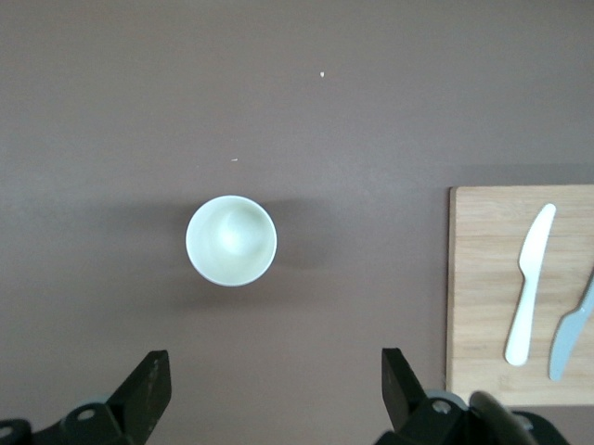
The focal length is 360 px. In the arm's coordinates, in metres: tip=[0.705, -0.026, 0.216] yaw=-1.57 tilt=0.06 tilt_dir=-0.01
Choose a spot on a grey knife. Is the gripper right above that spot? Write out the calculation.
Grey knife: at (572, 329)
Spot straight below the gripper: (287, 268)
Error right in the image: about 0.299 m
Error up in the image: about -0.067 m
Image right, in the arm's axes = (cos(yaw), sin(yaw)) = (cos(-1.57), sin(-1.57)) = (0.001, -1.000)
Image up, in the arm's axes = (-sin(yaw), cos(yaw)) = (1.000, 0.001)
Move = error right * image right + error up * image up = 0.299 * (0.001, -1.000) + (-0.067) * (1.000, 0.001) = (-0.067, -0.299) m
Target = tip + move = (0.705, -0.026) + (-0.067, -0.299) = (0.638, -0.325) m
Length of the move = sqrt((-0.067)^2 + (-0.299)^2) = 0.306 m
Lined up (within 0.02 m)? 0.306 >= 0.02, so no
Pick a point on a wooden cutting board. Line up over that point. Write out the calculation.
Wooden cutting board: at (482, 277)
Spot straight below the gripper: (287, 268)
Error right in the image: about 0.203 m
Error up in the image: about -0.011 m
Image right, in the arm's axes = (cos(yaw), sin(yaw)) = (cos(-1.57), sin(-1.57)) = (0.001, -1.000)
Image up, in the arm's axes = (-sin(yaw), cos(yaw)) = (1.000, 0.001)
Move = error right * image right + error up * image up = 0.203 * (0.001, -1.000) + (-0.011) * (1.000, 0.001) = (-0.011, -0.203) m
Target = tip + move = (0.705, -0.026) + (-0.011, -0.203) = (0.694, -0.229) m
Length of the move = sqrt((-0.011)^2 + (-0.203)^2) = 0.203 m
Lined up to begin with (within 0.02 m)? 0.203 >= 0.02, so no
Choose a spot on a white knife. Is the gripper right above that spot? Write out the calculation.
White knife: at (530, 283)
Spot straight below the gripper: (287, 268)
Error right in the image: about 0.253 m
Error up in the image: about -0.017 m
Image right, in the arm's axes = (cos(yaw), sin(yaw)) = (cos(-1.57), sin(-1.57)) = (0.001, -1.000)
Image up, in the arm's axes = (-sin(yaw), cos(yaw)) = (1.000, 0.001)
Move = error right * image right + error up * image up = 0.253 * (0.001, -1.000) + (-0.017) * (1.000, 0.001) = (-0.017, -0.253) m
Target = tip + move = (0.705, -0.026) + (-0.017, -0.253) = (0.688, -0.279) m
Length of the move = sqrt((-0.017)^2 + (-0.253)^2) = 0.254 m
Lined up (within 0.02 m)? 0.254 >= 0.02, so no
